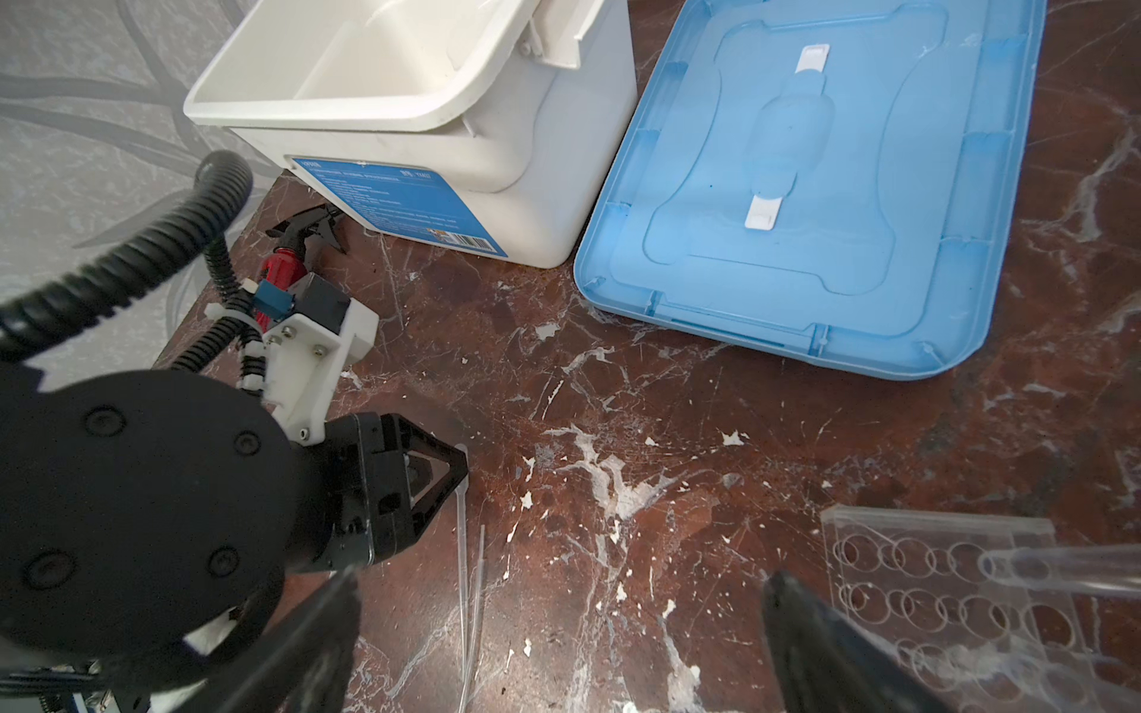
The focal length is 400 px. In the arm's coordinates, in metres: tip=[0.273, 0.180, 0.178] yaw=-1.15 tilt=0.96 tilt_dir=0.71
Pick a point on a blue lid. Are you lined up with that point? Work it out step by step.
Blue lid: pixel (802, 216)
Going straight down, the gripper lands at: (660, 570)
Error right in the image ~ 0.123 m
Error up in the image ~ 0.206 m
Image right, in the arm's axes = (cos(yaw), sin(yaw)) = (cos(-1.15), sin(-1.15)) = (0.408, -0.913)
Image up, in the arm's axes = (-sin(yaw), cos(yaw)) = (0.913, 0.408)
Move = error right * image right + error up * image up = 0.123 * (0.408, -0.913) + 0.206 * (0.913, 0.408) = (0.238, -0.028) m
Goal = tip + move = (0.273, 0.180) + (0.238, -0.028) = (0.511, 0.152) m
Distance to move = sqrt(0.238**2 + (-0.028)**2) = 0.240 m
Lined up (within 0.02 m)? 0.240 >= 0.02, so no
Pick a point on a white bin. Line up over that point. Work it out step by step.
White bin: pixel (449, 112)
Going straight down, the gripper lands at: (660, 570)
Error right in the image ~ -0.051 m
Error up in the image ~ 0.185 m
Image right, in the arm's axes = (cos(yaw), sin(yaw)) = (cos(-1.15), sin(-1.15)) = (0.408, -0.913)
Image up, in the arm's axes = (-sin(yaw), cos(yaw)) = (0.913, 0.408)
Move = error right * image right + error up * image up = -0.051 * (0.408, -0.913) + 0.185 * (0.913, 0.408) = (0.148, 0.122) m
Goal = tip + move = (0.273, 0.180) + (0.148, 0.122) = (0.421, 0.302) m
Distance to move = sqrt(0.148**2 + 0.122**2) = 0.192 m
Lined up before the move (within 0.02 m)? 0.192 >= 0.02, so no
